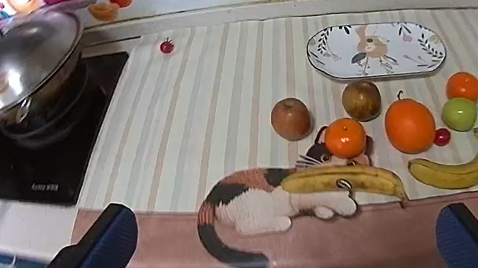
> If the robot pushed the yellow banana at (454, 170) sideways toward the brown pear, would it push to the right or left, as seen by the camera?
left
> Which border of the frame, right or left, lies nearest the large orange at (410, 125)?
right
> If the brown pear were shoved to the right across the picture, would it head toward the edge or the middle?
the edge
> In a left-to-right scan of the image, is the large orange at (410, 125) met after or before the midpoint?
after
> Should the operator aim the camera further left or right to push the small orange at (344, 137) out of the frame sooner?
left
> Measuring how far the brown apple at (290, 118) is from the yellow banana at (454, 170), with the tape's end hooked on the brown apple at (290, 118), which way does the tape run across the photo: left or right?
right
